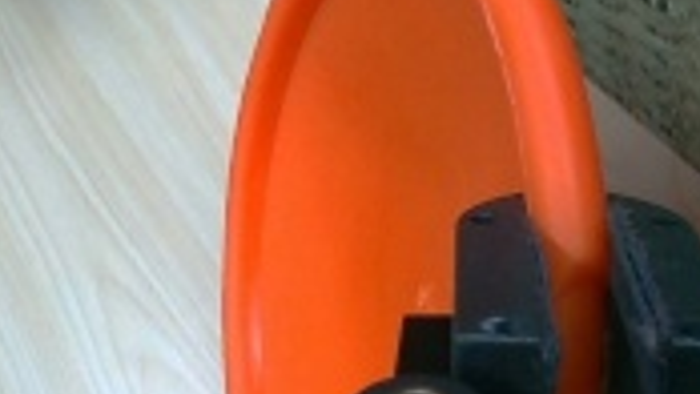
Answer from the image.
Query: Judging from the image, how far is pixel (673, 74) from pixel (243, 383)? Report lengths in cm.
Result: 15.0 centimeters.
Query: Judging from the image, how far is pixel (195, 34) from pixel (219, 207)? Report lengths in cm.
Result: 8.9 centimeters.
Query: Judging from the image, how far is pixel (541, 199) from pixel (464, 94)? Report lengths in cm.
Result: 8.7 centimeters.
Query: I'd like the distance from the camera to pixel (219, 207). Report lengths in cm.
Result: 33.4 centimeters.
